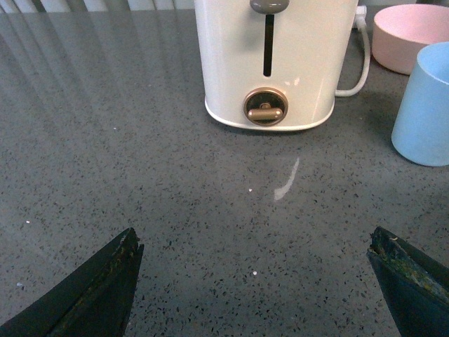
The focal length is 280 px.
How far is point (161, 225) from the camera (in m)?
0.226
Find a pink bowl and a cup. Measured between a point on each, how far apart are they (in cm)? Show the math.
Pink bowl: pixel (405, 28), depth ≈ 38.6 cm
Cup: pixel (419, 137), depth ≈ 23.2 cm
Difference in the image plane ≈ 19.2 cm
Depth difference = 38.6 − 23.2 = 15.4 cm
Straight-line distance = √(difference in the image plane² + depth difference²) = √(19.2² + 15.4²) = 24.6 cm
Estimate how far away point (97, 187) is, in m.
0.258
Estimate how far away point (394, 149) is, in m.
0.267
